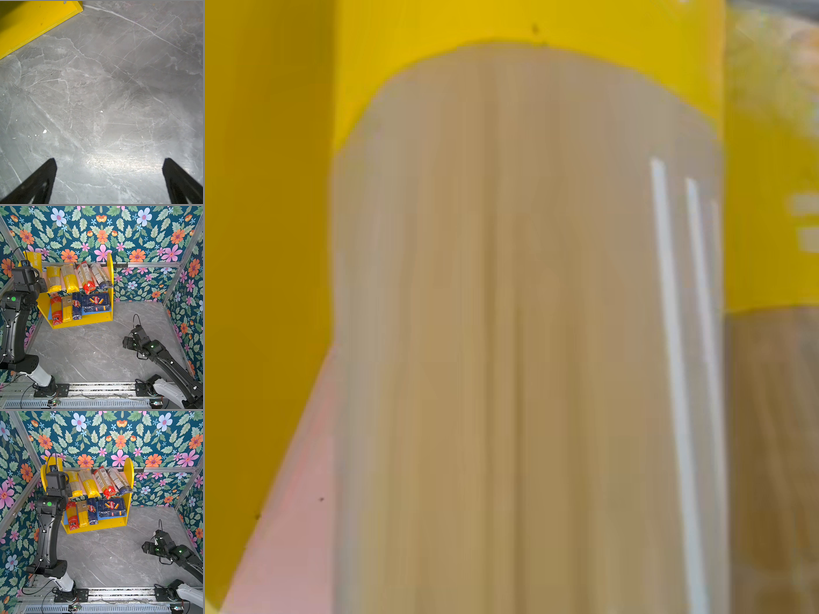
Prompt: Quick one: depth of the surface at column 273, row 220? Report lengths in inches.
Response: about 7.3 in

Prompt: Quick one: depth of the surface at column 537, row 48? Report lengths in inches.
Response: about 3.8 in

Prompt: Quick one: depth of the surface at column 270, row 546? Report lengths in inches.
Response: about 7.6 in

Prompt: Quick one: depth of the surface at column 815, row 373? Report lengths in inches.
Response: about 6.7 in

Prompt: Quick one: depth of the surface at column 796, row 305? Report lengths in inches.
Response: about 7.2 in

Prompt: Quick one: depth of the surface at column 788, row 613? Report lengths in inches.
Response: about 5.7 in

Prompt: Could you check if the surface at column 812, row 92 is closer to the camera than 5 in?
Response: no

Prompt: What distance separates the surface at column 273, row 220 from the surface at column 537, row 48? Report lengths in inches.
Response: about 4.3 in

